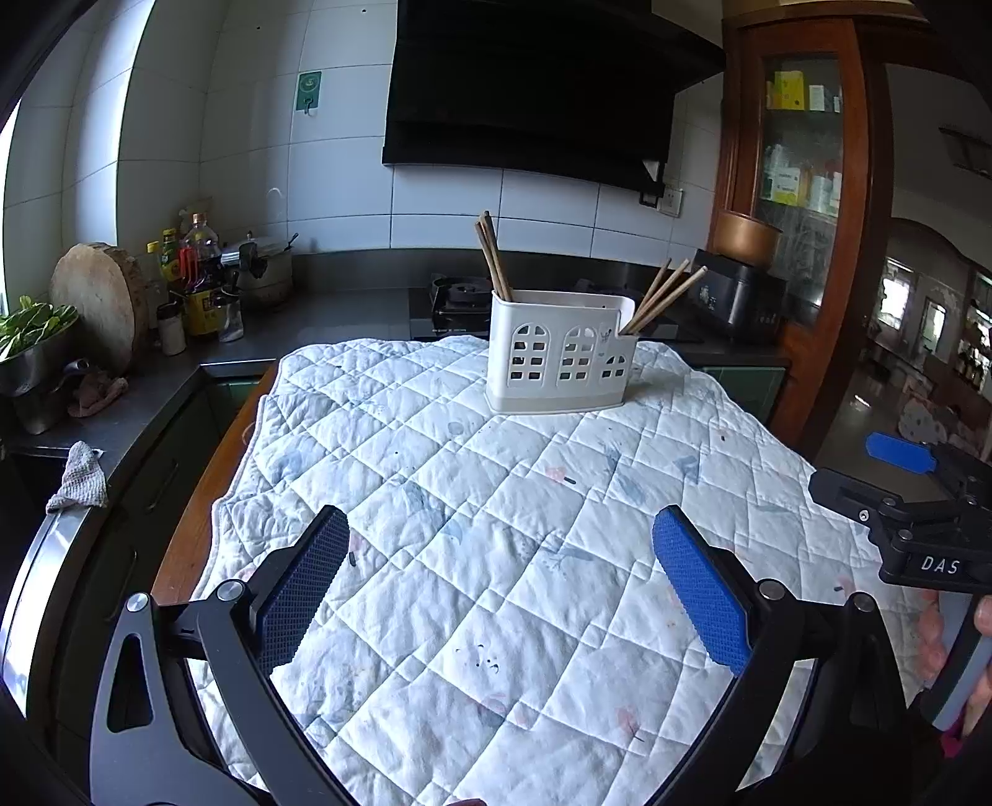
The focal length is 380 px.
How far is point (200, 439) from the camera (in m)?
0.575
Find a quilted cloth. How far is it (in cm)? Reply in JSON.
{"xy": [496, 527], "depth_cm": 31.5}
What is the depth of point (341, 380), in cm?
51.7
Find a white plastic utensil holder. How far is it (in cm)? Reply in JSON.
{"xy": [562, 354], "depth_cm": 45.4}
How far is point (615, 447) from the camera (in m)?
0.435
